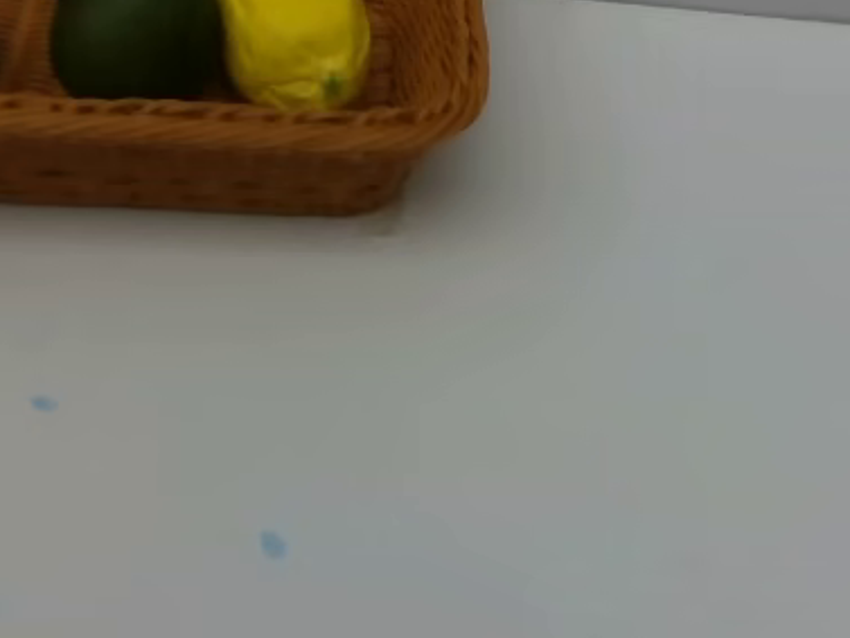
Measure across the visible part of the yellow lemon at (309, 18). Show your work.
Real size ≈ 5.7 cm
Edge pixels: (227, 30), (363, 11)
Size in pixels = √((363 - 227)² + (30 - 11)²) = 137 px
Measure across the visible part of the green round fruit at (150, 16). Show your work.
Real size ≈ 6.3 cm
Edge pixels: (55, 16), (217, 16)
Size in pixels = 217 - 55 = 162 px
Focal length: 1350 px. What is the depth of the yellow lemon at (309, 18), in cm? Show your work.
Depth = focal length · real size / size in pixels = 1350 · 5.7 / 137 = 56.2 cm
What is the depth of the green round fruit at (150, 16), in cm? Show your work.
Depth = focal length · real size / size in pixels = 1350 · 6.3 / 162 = 52.5 cm
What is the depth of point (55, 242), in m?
0.545
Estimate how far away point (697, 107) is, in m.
0.638
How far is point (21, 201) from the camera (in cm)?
55.4
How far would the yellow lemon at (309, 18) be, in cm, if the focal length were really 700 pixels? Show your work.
Depth = focal length · real size / size in pixels = 700 · 5.7 / 137 = 29.1 cm
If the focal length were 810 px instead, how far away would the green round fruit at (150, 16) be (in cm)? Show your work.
Depth = focal length · real size / size in pixels = 810 · 6.3 / 162 = 31.5 cm
